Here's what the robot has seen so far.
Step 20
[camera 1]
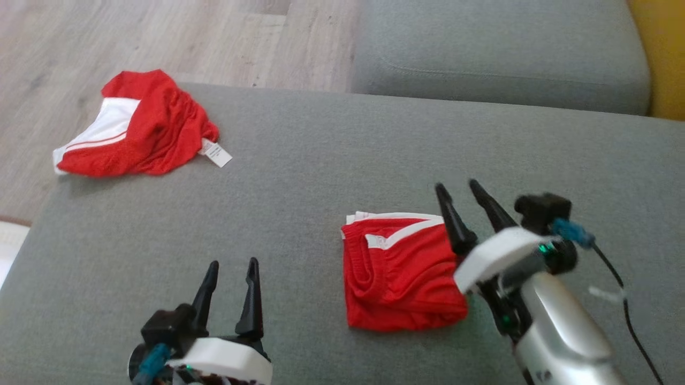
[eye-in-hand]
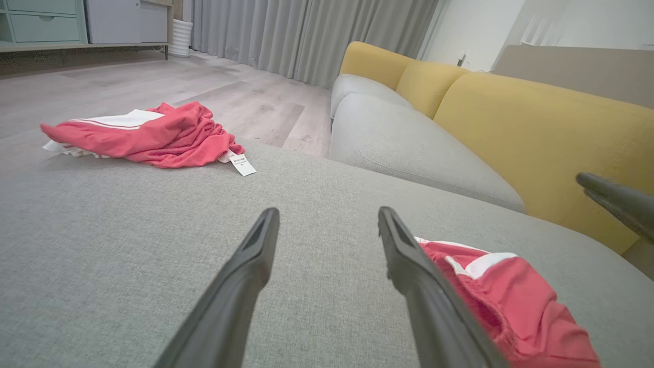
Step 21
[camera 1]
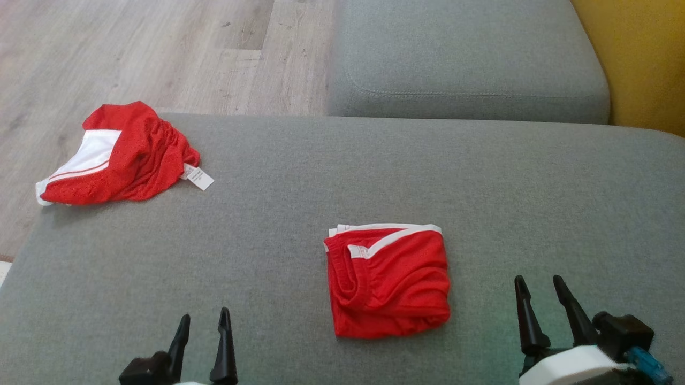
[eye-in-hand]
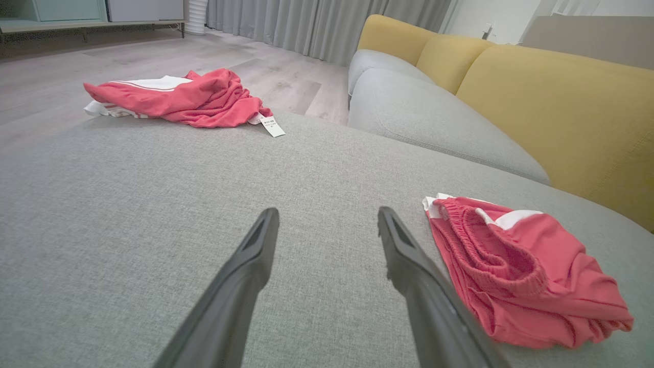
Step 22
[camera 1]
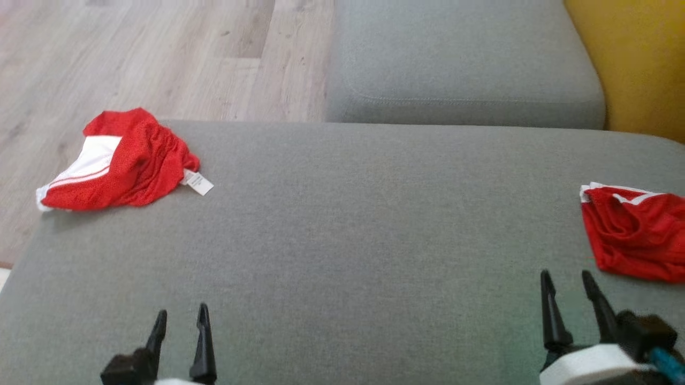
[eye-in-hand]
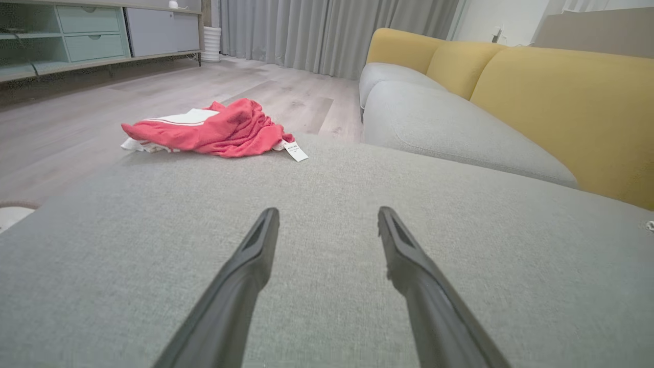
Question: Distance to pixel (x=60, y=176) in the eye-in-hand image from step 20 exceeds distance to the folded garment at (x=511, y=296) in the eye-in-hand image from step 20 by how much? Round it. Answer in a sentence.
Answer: Taking the folded garment at (x=511, y=296) in the eye-in-hand image from step 20 as the reference, pixel (x=60, y=176) in the eye-in-hand image from step 20 is farther away by 0.04 m.

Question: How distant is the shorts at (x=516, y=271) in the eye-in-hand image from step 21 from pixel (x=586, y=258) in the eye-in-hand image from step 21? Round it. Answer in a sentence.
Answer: The segment joining pixel (x=586, y=258) in the eye-in-hand image from step 21 and the shorts at (x=516, y=271) in the eye-in-hand image from step 21 has a length of 0.09 m.

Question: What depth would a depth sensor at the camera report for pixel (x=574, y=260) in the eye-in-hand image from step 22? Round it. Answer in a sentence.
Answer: The image puts pixel (x=574, y=260) in the eye-in-hand image from step 22 at a depth of 0.27 m.

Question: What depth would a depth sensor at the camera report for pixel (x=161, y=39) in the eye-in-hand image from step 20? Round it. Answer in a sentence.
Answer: Relative to the camera, pixel (x=161, y=39) in the eye-in-hand image from step 20 sits at a depth of 2.28 m.

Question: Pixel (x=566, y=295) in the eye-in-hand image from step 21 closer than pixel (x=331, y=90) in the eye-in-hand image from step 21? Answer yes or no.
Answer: Yes

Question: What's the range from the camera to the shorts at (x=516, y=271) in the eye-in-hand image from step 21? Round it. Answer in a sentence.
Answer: The shorts at (x=516, y=271) in the eye-in-hand image from step 21 is at a depth of 0.20 m.

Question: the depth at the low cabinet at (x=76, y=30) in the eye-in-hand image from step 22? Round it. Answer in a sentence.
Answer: From the lens, the low cabinet at (x=76, y=30) in the eye-in-hand image from step 22 is about 1.34 m away.

